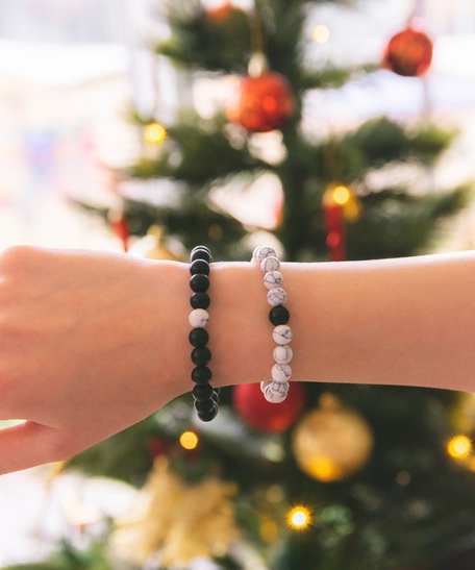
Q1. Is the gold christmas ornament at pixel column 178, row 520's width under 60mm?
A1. no

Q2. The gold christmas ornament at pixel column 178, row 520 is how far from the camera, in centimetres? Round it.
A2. 63cm

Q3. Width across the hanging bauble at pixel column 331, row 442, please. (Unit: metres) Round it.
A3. 0.06m

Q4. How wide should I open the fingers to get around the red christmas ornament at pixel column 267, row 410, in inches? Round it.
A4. 2in

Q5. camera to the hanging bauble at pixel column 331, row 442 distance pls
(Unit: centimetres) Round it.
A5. 61cm

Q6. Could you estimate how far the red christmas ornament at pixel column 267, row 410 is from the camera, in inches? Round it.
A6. 24in

